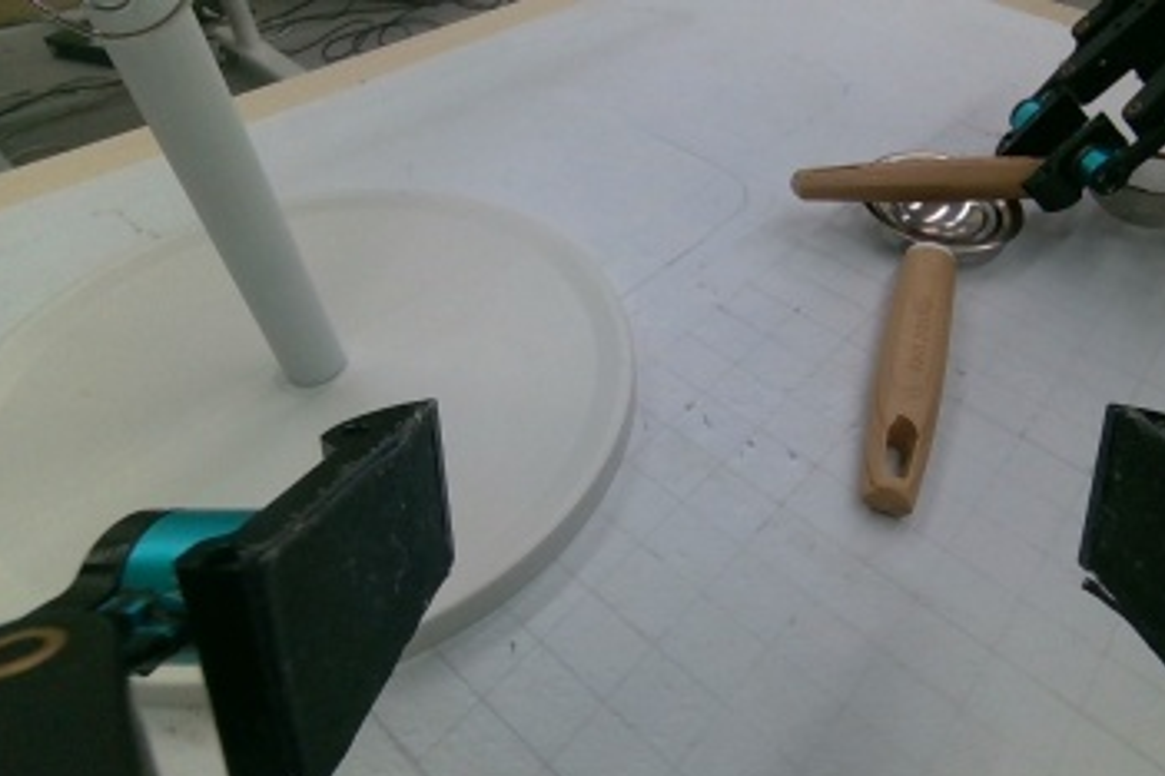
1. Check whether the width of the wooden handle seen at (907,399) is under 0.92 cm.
Nope
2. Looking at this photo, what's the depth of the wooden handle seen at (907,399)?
Seen from the camera, the wooden handle seen at (907,399) lies at a depth of 23.2 cm.
